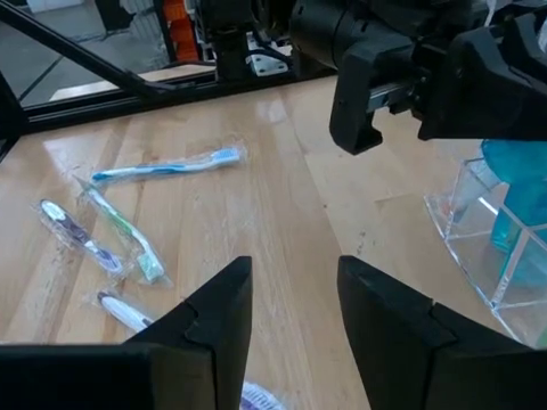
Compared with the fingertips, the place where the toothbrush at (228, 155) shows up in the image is higher.
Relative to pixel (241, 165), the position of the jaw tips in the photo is lower.
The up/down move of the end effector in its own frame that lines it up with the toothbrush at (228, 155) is 3.9 cm down.
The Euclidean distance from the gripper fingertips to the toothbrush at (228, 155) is 33.0 cm.
